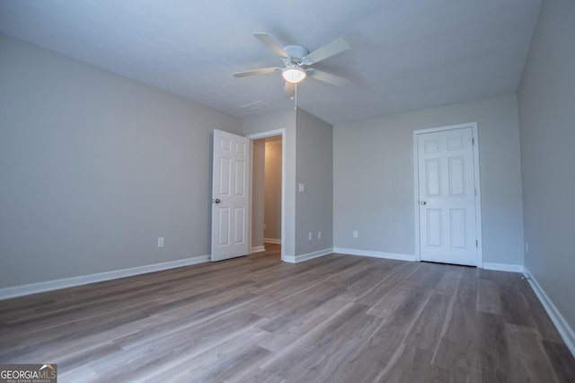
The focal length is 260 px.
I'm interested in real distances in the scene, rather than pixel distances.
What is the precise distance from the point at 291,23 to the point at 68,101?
248cm

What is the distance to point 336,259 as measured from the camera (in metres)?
4.42

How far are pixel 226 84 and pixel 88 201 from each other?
2.13 meters

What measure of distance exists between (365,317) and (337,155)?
3.63m

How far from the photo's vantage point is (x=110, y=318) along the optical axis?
2010 millimetres

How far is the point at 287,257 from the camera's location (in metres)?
4.21

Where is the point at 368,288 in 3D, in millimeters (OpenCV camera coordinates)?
(870, 1033, 2828)

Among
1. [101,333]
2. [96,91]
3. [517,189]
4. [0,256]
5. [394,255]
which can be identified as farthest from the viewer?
[394,255]

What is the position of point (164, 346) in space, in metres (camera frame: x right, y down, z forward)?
(-0.74, 0.94, 1.60)

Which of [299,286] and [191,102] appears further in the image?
[191,102]

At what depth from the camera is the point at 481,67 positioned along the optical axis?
3016 mm

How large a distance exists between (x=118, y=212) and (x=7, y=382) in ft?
6.81

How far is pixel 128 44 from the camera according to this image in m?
2.62

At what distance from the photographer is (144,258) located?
340cm

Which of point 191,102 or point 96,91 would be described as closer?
point 96,91

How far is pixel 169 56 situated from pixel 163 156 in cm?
136

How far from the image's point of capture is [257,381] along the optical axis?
4.20 feet

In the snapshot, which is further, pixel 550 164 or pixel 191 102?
pixel 191 102

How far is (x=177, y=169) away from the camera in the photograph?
12.5 feet

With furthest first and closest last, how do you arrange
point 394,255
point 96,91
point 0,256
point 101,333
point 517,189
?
point 394,255 > point 517,189 > point 96,91 > point 0,256 > point 101,333

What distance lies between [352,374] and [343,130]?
14.6ft

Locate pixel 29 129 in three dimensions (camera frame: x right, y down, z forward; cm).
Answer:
(-251, -60, 257)

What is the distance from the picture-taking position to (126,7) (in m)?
2.13
